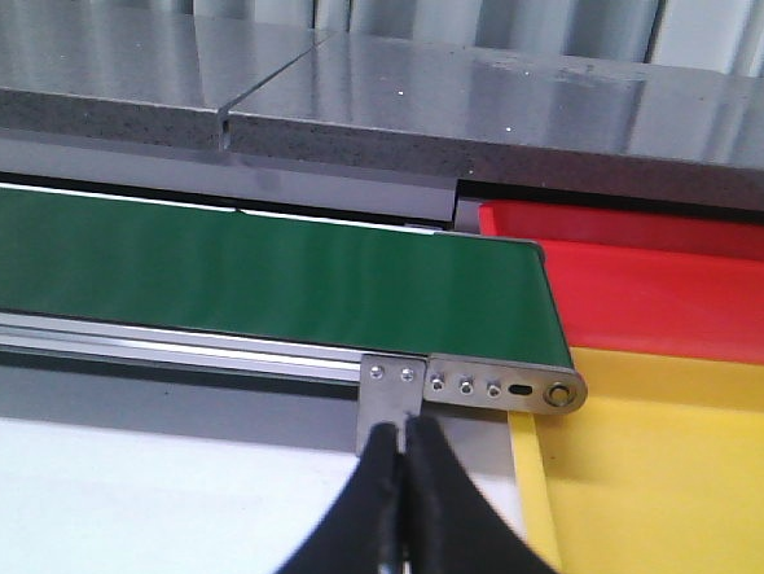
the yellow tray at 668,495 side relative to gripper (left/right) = Right
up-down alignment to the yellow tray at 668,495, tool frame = 0.150 metres down
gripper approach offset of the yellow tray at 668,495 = 0.188 metres
